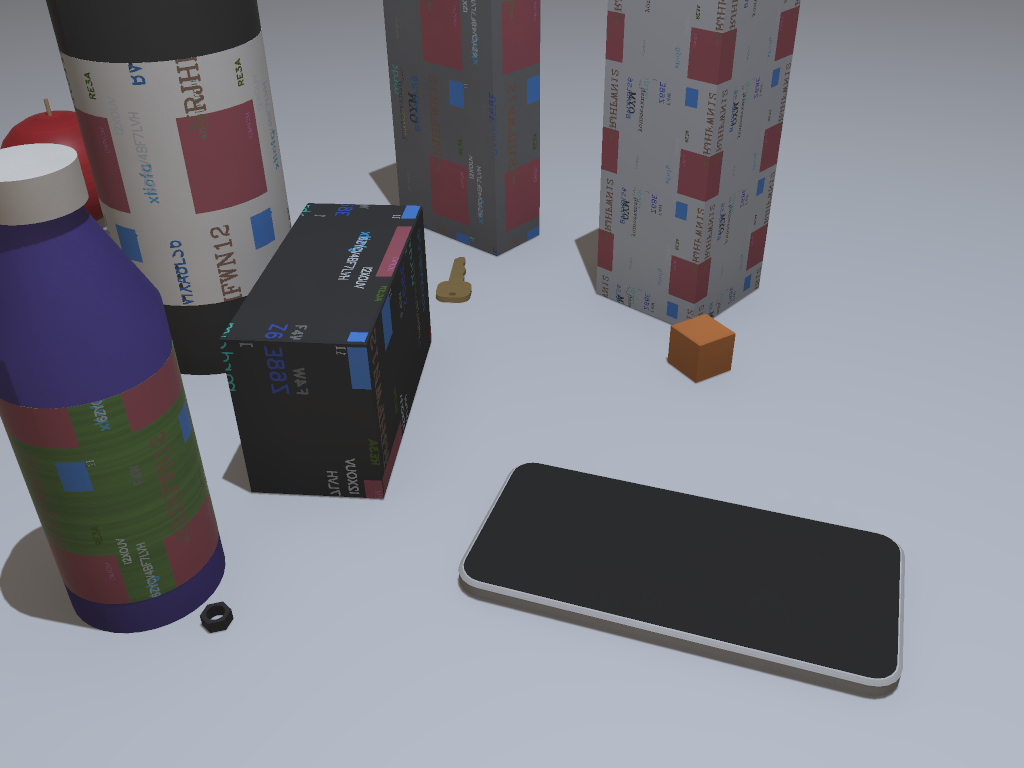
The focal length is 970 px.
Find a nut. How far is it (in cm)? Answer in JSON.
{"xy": [214, 612], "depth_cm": 35.5}
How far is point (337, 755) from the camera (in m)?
0.307
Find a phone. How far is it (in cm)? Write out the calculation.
Location: (696, 575)
Edge pixels: (485, 517), (903, 622)
Size in pixels = sqrt((903 - 485)**2 + (622 - 517)**2) = 431 px
Actual size ~ 15.7 cm
Distance = focal length * actual size / size in pixels = 970 * 15.7 / 431 = 35.3 cm
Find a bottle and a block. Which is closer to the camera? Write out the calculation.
Bottle: at (98, 406), depth ~ 29.8 cm
Block: at (701, 347), depth ~ 46.6 cm
Depths: 29.8 < 46.6
Closer: bottle
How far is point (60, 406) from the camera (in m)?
0.294
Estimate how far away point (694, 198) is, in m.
0.479
